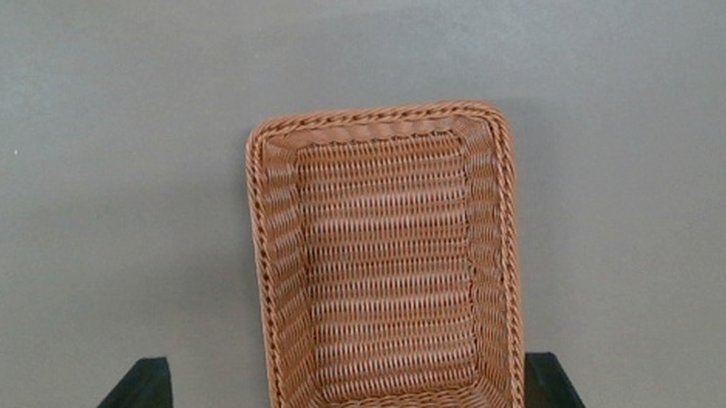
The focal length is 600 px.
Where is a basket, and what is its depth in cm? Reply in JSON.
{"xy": [382, 207], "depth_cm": 60.8}
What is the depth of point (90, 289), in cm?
62.1
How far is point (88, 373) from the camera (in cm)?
63.0
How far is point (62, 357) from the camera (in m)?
0.63
